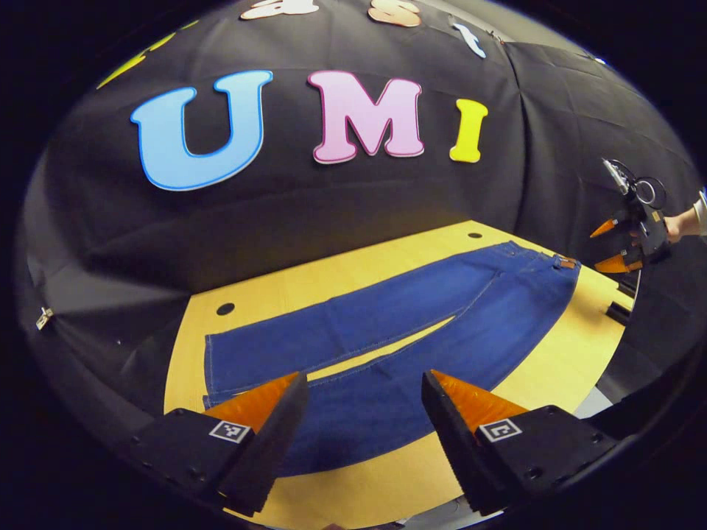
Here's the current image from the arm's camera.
I want the depth gap: how far behind the whole jeans at [367, 345] is point [407, 107]?
Options: 5.7 cm | 9.8 cm
=> 9.8 cm
Would you say point [525, 369] is behind point [173, 286], depth-wise, from the camera's view?
Options: Yes | No
=> No
What distance separates point [205, 294] from the whole jeans at [367, 345]?
Options: 50.1 cm | 77.0 cm
=> 50.1 cm
Find the depth of point [498, 375].
Options: 19.2 cm | 26.8 cm
=> 26.8 cm
What's the as-the-crow-flies distance from point [252, 288] to point [498, 375]?
Options: 33.5 cm | 59.5 cm
=> 59.5 cm
Tell me the depth offset from point [470, 369] to point [205, 294].
Options: 48.3 cm | 28.6 cm | 17.0 cm | 81.4 cm
=> 28.6 cm
